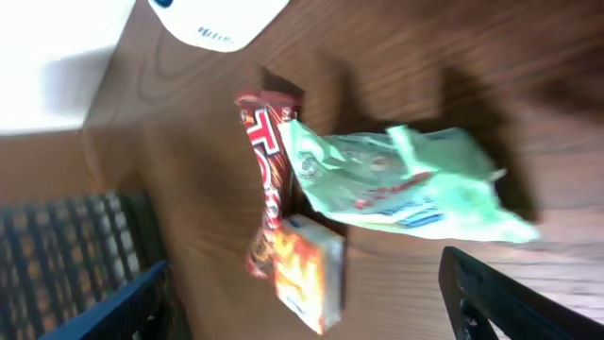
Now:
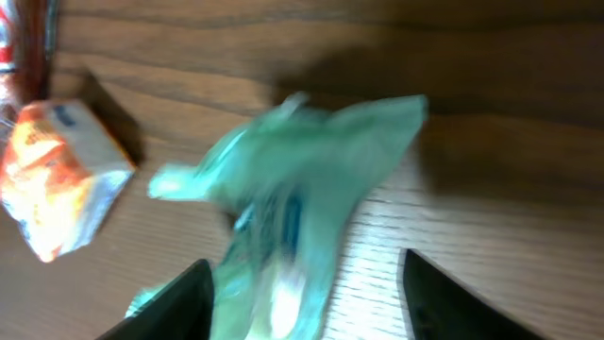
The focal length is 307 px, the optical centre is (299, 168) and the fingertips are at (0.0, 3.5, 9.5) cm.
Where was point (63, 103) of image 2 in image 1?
[291, 216]
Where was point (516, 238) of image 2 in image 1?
out of view
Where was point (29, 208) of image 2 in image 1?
[296, 291]
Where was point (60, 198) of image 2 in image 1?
[309, 274]
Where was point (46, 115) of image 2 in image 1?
[285, 225]
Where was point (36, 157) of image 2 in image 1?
[289, 251]
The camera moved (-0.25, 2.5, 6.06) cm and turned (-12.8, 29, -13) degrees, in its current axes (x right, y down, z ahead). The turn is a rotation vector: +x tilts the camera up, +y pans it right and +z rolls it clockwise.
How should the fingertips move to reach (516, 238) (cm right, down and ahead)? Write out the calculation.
In image 1: out of view, so can't triangulate
Estimated depth ≈ 10.6 cm
Right of the camera = (x − centre x) × depth / focal length = (516 − 299) × 10.6 / 307 = 7.5 cm
Down from the camera = (y − centre y) × depth / focal length = (238 − 168) × 10.6 / 307 = 2.4 cm
Offset = (right, down, depth) − fingertips = (7.5, 2.4, 10.6) − (0.0, 3.5, 9.5) = (7.5, -1.1, 1.1) cm
Between the fingers? no
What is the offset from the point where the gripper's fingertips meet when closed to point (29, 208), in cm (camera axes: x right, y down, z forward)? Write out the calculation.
In image 1: (296, 291)
Lens distortion: small
With the camera's turn undone = (296, 291) rotated by (12.8, -29, 13) degrees = (107, 206)
Shift in x = 107 − 29 = 78 px
Pixels from centre = 107 − 299 = -192 px
Depth = (focal length × move right − pixels from centre × move ahead) / shift = (307 × (-0.25) − (-192) × 6.06) / 78 = (-76.75 − (-1163.52)) / 78 = 1086.77 / 78 = 13.9 cm
Right of the camera ≈ -12.4 cm
Down from the camera ≈ 1.8 cm
Offset = (right, down, depth) − fingertips = (-12.4, 1.8, 13.9) − (0.0, 3.5, 9.5) = (-12.4, -1.7, 4.4) cm
Between the fingers? no
